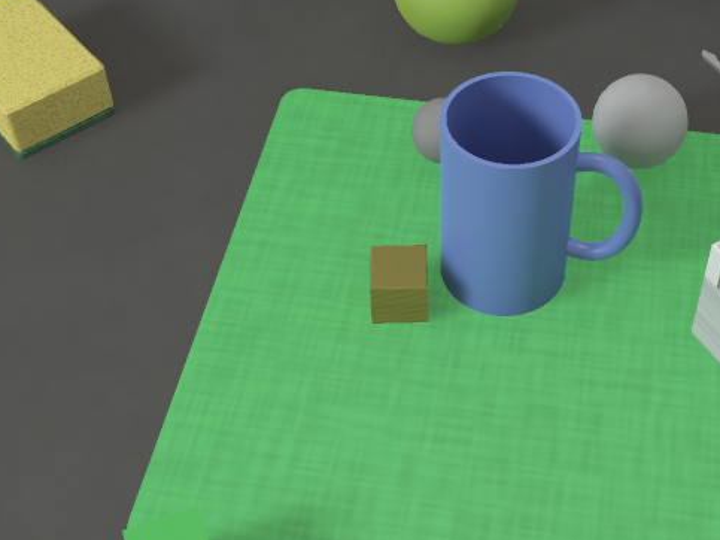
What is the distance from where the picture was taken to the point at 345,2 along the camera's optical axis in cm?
88.9

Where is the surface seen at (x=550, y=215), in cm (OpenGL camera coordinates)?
(9.7, 2.8, -64.8)

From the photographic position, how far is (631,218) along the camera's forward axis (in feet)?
2.16

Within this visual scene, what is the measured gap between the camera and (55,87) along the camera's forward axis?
2.569 ft

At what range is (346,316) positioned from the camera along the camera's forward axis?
706 millimetres

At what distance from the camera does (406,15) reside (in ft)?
2.73

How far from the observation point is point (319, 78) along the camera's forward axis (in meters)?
0.84

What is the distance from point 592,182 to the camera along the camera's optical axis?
764 mm

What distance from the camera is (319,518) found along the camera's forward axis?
627 millimetres

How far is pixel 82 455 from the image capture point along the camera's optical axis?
0.66m
